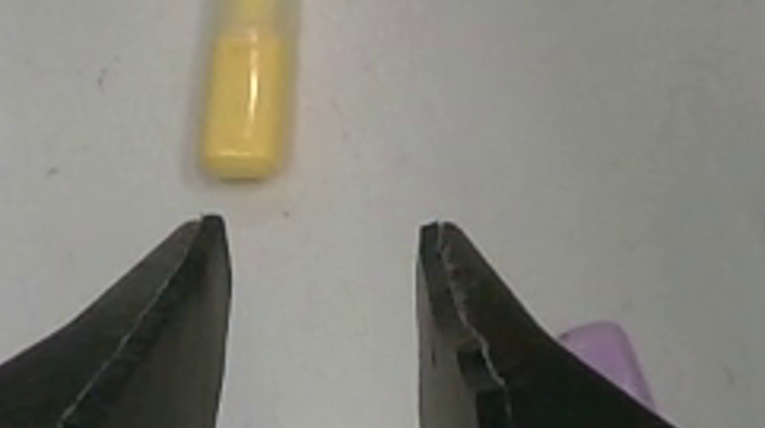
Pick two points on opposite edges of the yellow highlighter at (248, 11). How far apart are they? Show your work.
Physical size ≈ 2.4 cm
Edges: (218, 9), (297, 16)
Apparent size = √((297 − 218)² + (16 − 9)²) = 79 px
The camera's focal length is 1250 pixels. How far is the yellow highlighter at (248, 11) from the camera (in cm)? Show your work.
Depth = focal length × physical size ÷ apparent size = 1250 × 2.4 ÷ 79 = 38.0 cm
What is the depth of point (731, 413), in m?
0.33
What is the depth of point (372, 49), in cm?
38.6
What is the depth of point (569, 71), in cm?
38.1
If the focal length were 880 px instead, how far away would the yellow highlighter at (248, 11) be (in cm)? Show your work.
Depth = focal length × physical size ÷ apparent size = 880 × 2.4 ÷ 79 = 26.7 cm
